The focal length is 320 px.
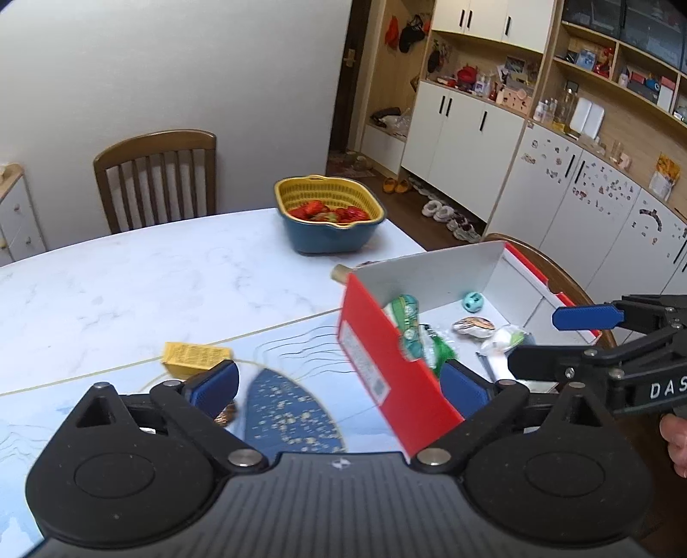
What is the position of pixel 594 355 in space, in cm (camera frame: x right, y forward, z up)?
(11.8, 11.2, -3.2)

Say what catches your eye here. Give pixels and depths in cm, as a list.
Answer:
- yellow packet (196, 356): 31.2 cm

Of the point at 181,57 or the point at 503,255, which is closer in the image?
the point at 503,255

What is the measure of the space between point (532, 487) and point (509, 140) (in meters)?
2.181

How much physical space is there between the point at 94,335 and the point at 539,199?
2.106 meters

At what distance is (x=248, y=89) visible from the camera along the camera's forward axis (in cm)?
99.9

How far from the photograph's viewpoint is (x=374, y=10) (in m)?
2.165

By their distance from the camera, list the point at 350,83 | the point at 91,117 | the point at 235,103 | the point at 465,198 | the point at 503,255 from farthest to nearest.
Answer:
the point at 350,83 > the point at 465,198 > the point at 235,103 > the point at 91,117 > the point at 503,255

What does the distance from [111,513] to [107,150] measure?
1145 mm

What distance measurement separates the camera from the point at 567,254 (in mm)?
1558

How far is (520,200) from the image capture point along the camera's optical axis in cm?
176.1

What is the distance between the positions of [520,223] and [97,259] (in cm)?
212.4

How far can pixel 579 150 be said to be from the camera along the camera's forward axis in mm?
1307

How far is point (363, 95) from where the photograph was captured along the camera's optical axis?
2.735 m

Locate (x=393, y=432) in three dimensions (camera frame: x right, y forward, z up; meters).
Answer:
(0.056, 0.315, -0.156)

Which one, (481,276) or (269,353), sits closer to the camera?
(269,353)

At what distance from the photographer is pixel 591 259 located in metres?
1.420

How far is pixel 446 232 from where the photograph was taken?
223.9 cm
